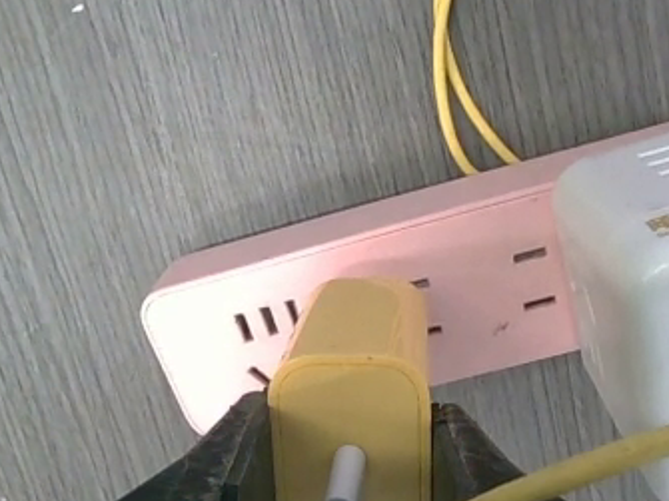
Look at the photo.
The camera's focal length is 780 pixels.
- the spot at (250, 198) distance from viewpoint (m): 0.21
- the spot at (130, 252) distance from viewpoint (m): 0.22
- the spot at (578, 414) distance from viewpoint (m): 0.22
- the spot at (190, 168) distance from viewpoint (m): 0.21
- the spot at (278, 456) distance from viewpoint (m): 0.13
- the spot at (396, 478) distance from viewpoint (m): 0.13
